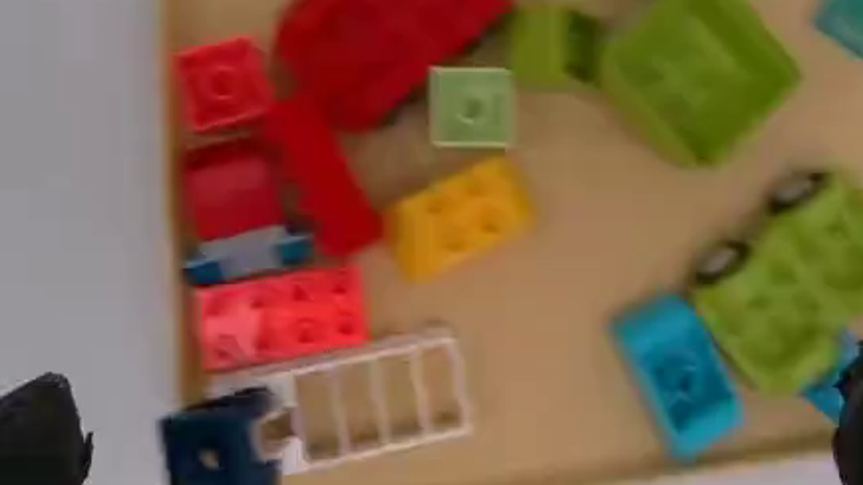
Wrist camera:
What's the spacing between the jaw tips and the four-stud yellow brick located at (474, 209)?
About 8.5 in

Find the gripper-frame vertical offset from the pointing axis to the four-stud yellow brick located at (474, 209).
Down 3.6 in

